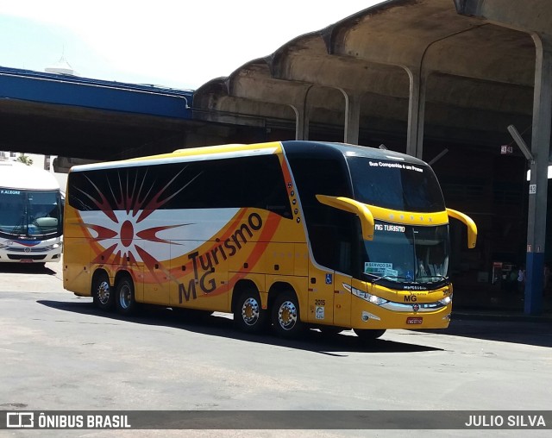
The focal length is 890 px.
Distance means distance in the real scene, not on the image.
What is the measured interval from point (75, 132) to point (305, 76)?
19402mm

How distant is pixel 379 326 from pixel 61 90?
25660 millimetres

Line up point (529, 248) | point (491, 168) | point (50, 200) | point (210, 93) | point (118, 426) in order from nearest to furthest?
point (118, 426) → point (529, 248) → point (50, 200) → point (210, 93) → point (491, 168)

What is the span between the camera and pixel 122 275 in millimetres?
22062

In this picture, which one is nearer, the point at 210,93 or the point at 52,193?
the point at 52,193

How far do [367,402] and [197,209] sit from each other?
33.1ft

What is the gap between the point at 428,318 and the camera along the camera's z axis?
16281 millimetres

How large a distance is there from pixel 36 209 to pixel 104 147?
24460mm

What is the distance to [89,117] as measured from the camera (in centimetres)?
4284

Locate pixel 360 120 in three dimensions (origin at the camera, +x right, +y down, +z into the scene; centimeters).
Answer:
(402, -467, 4225)

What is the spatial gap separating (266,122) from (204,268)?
23747 millimetres

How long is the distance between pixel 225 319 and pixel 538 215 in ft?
34.7

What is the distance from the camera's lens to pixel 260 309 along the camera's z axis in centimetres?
1762

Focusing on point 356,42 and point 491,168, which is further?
point 491,168

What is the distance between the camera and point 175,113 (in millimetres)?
40750

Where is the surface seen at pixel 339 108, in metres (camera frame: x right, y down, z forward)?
(2.85, -4.99, 40.22)

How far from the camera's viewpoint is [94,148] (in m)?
58.6

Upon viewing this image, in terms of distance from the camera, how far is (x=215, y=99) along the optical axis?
134ft

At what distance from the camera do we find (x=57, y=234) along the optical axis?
33.7m

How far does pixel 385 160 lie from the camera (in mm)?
16594

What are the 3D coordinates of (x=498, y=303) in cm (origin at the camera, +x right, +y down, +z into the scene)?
(826, 315, 3312)

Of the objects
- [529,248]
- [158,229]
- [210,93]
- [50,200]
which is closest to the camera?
[158,229]

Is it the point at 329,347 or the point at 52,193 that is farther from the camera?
the point at 52,193
